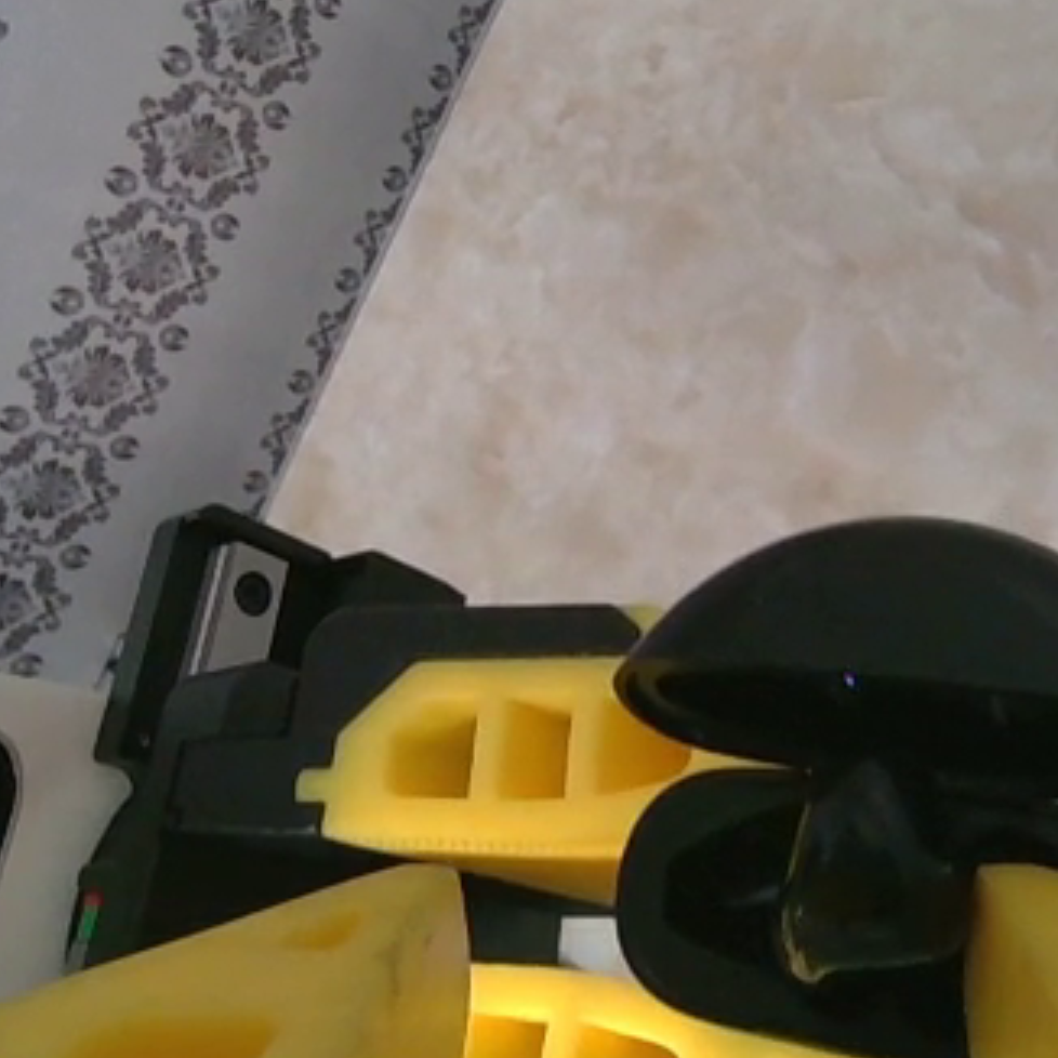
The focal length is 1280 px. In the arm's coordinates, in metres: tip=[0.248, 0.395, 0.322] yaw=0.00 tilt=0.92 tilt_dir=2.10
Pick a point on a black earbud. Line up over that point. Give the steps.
Black earbud: pixel (858, 874)
Going straight down, the gripper lands at: (773, 922)
Error right in the image ~ 0.009 m
Error up in the image ~ 0.003 m
Image right, in the arm's axes = (cos(yaw), sin(yaw)) = (cos(0.00), sin(0.00)) = (1.000, 0.000)
Image up, in the arm's axes = (-sin(yaw), cos(yaw)) = (0.000, 1.000)
Move = error right * image right + error up * image up = 0.009 * (1.000, 0.000) + 0.003 * (0.000, 1.000) = (0.009, 0.003) m
New position = tip + move = (0.248, 0.395) + (0.009, 0.003) = (0.257, 0.398) m
Distance to move = sqrt(0.009**2 + 0.003**2) = 0.009 m
Already lined up (within 0.02 m)? 0.009 < 0.02, so yes
